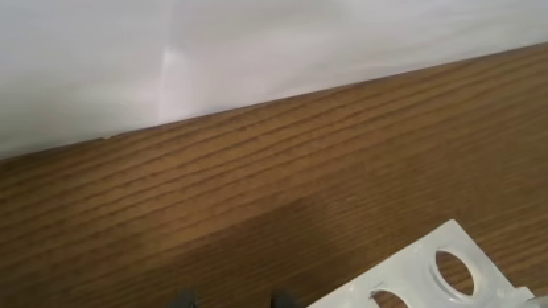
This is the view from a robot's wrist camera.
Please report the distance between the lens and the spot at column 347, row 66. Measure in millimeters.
316 mm

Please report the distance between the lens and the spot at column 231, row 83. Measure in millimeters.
268 mm

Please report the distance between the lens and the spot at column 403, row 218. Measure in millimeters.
273 mm

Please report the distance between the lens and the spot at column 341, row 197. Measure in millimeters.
270 mm

